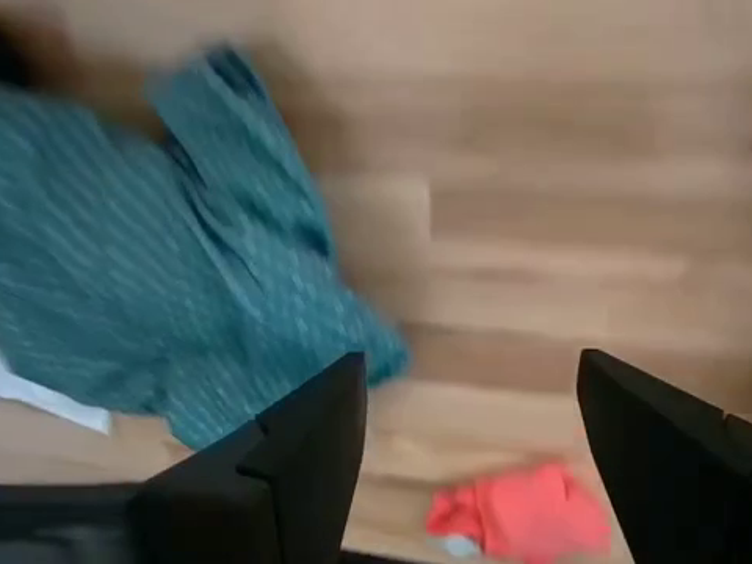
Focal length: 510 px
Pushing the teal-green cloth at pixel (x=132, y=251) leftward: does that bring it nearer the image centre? no
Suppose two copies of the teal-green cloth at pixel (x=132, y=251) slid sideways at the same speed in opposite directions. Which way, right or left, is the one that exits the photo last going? right
